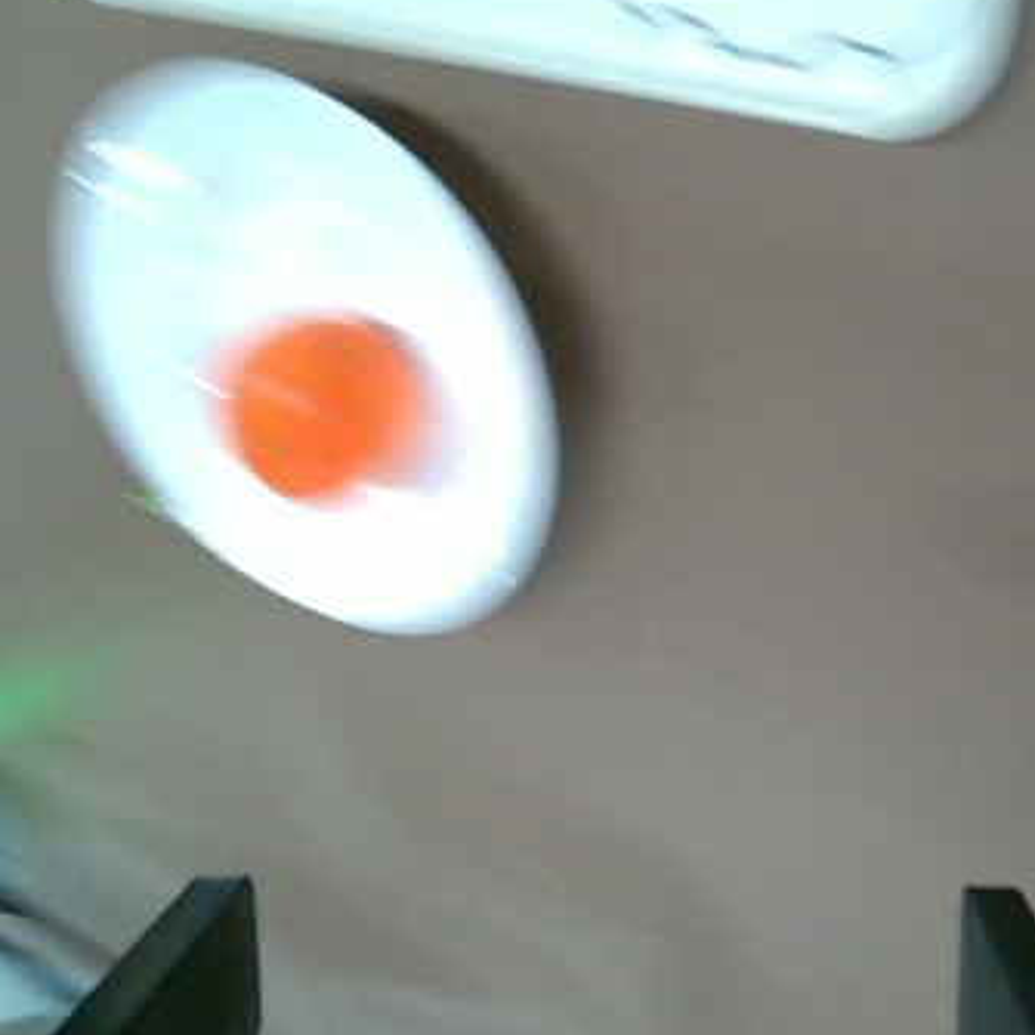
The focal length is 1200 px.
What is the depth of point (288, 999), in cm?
74.0
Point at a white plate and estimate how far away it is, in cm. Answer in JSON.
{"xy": [227, 208], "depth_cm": 46.4}
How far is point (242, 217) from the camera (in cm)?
46.7
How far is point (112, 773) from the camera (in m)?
0.719
